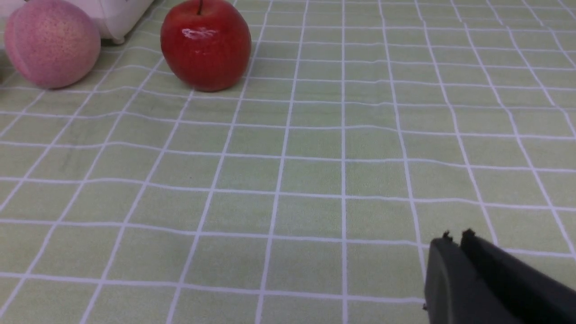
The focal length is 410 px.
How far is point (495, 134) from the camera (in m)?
0.34
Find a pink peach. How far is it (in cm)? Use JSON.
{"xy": [51, 42], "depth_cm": 35.8}
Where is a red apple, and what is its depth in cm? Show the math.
Position in the image: (206, 43)
Edges: (160, 45), (250, 45)
Size in the image = 250 - 160 = 90 px
Physical size ≈ 7.9 cm
Depth = focal length · physical size / size in the image = 410 · 7.9 / 90 = 36.0 cm
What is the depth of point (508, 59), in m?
0.43
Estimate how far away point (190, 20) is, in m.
0.35
